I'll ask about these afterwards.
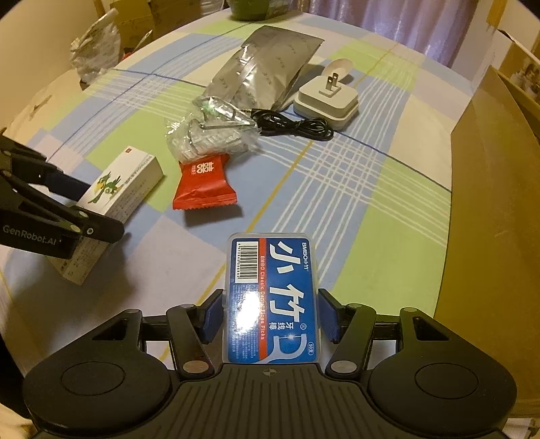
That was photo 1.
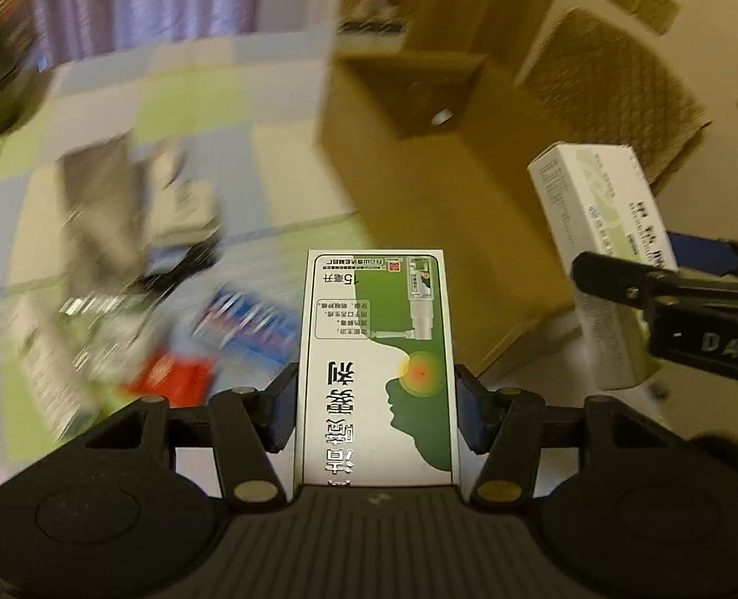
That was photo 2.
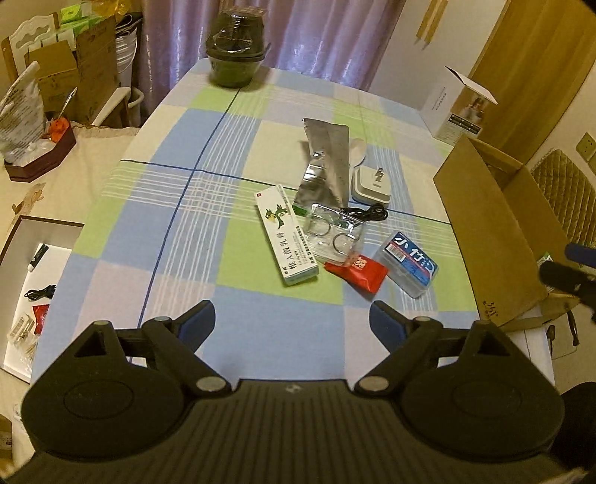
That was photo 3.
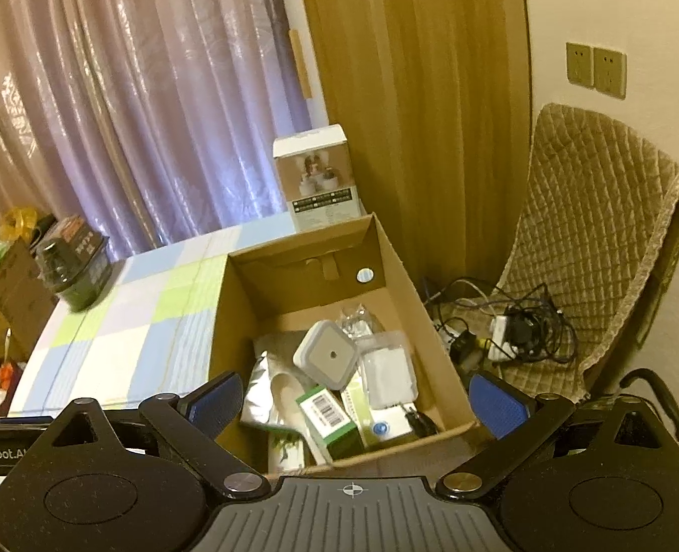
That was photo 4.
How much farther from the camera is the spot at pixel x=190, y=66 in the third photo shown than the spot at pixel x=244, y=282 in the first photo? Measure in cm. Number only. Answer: 112.8
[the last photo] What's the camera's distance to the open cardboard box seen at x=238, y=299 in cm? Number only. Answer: 49.6
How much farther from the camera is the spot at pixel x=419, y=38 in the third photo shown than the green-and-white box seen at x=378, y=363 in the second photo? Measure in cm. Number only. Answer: 68.6
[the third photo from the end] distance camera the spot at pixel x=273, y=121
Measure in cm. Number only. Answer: 48.6
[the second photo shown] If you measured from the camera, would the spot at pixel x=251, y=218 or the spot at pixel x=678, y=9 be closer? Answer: spot at pixel x=251, y=218
